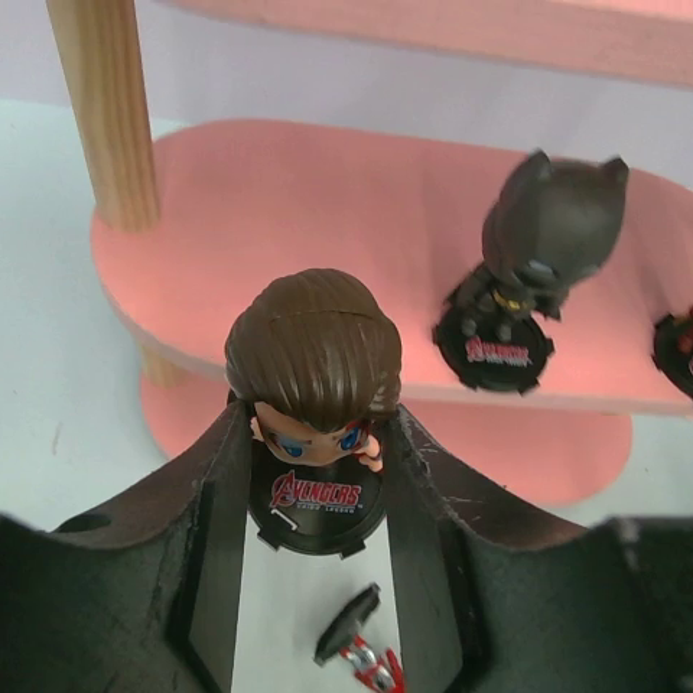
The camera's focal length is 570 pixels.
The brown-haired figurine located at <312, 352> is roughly 4.2 cm across.
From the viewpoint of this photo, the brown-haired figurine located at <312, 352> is 12.8 cm away.
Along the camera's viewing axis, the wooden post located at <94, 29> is 19.9 cm out.
